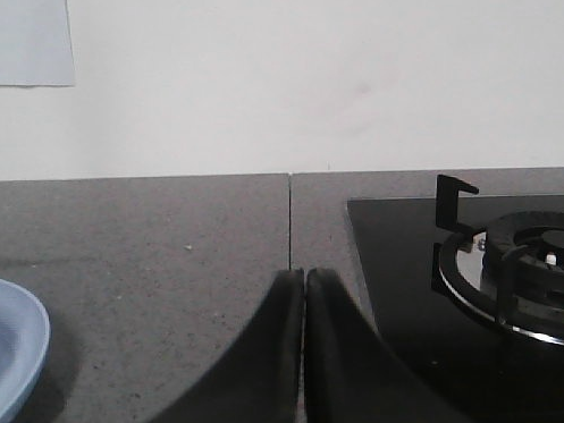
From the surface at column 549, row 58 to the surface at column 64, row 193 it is 0.591 m.
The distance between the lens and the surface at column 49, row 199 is 0.634 m.
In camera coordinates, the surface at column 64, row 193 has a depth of 0.649 m.
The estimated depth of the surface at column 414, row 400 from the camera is 0.072 m.
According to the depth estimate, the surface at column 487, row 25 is 0.638 m from the camera.
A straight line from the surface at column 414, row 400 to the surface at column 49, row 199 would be 0.625 m long.
